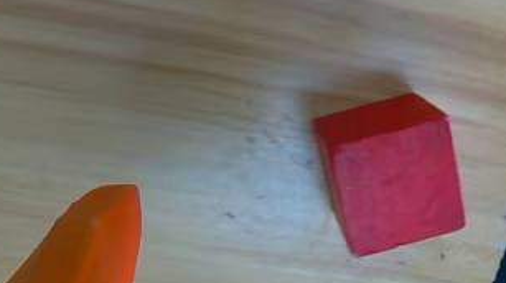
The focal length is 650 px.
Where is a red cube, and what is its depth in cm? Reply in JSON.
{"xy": [389, 147], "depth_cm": 20.4}
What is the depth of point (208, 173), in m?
0.243
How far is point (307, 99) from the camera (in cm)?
23.9
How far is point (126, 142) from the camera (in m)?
0.236
